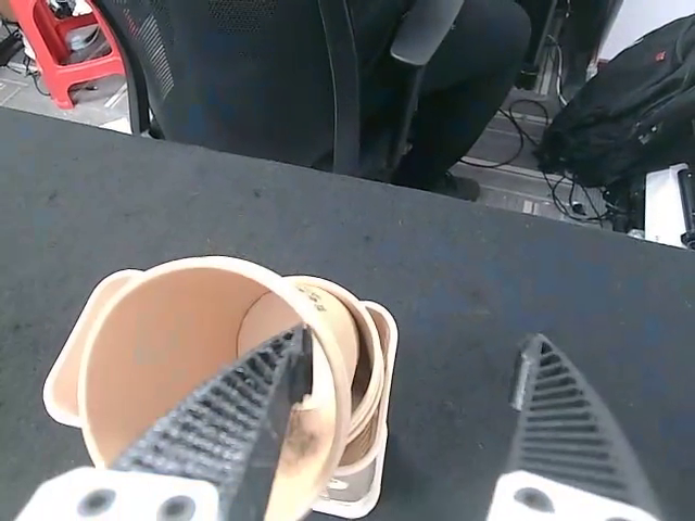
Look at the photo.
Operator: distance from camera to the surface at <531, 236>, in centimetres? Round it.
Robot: 43 centimetres
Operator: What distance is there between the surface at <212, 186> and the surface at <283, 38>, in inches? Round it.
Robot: 11 inches
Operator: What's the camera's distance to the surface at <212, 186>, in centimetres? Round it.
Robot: 46 centimetres
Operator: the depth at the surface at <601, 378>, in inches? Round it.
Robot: 14 inches
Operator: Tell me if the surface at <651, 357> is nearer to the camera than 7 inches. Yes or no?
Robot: no
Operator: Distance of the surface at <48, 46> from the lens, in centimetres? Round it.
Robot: 149 centimetres
